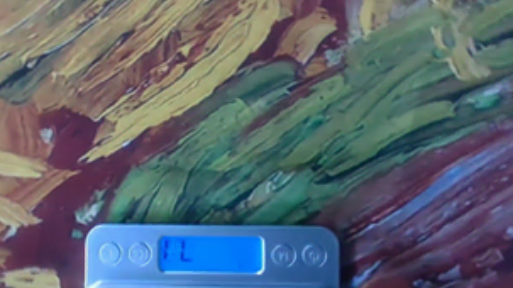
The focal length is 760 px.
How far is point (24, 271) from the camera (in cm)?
31.7
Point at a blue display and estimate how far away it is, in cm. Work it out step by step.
Position in the image: (190, 254)
Opposite edges: (159, 253), (262, 255)
Apparent size = √((262 - 159)² + (255 - 253)²) = 103 px
Real size ≈ 4.1 cm
Distance from the camera = focal length × real size / apparent size = 760 × 4.1 / 103 = 30.3 cm
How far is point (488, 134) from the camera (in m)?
0.30
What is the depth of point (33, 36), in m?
0.32
